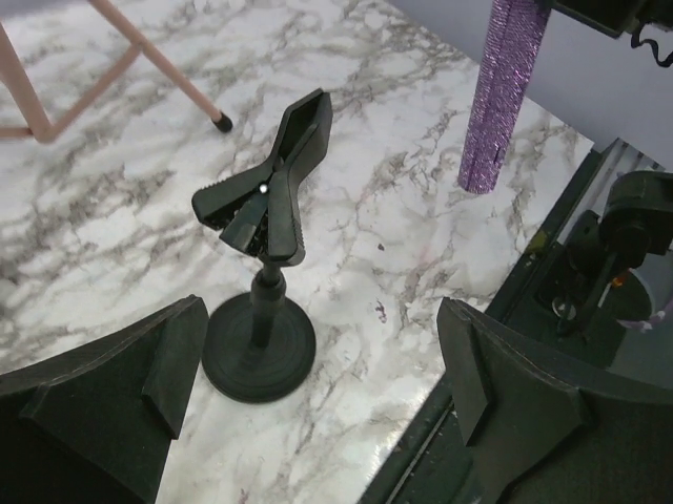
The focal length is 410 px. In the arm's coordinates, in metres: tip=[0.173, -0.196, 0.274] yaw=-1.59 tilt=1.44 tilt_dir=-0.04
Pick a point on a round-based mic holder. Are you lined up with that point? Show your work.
Round-based mic holder: pixel (258, 356)
Spot straight below the gripper: (275, 432)
Offset right in the picture ≈ -0.022 m
Offset up in the picture ≈ 0.064 m
Picture right, in the arm's axes = (cos(yaw), sin(yaw)) = (cos(-1.59), sin(-1.59)) = (-0.019, -1.000)
Picture up, in the arm's axes = (-sin(yaw), cos(yaw)) = (1.000, -0.019)
Move = offset right × picture right + offset up × picture up = -0.022 × (-0.019, -1.000) + 0.064 × (1.000, -0.019) = (0.064, 0.021) m
Target = tip + move = (0.173, -0.196) + (0.064, 0.021) = (0.237, -0.175) m
Length of the move = √(0.064² + 0.021²) = 0.067 m
Lined up (within 0.02 m)? 0.067 ≥ 0.02, so no
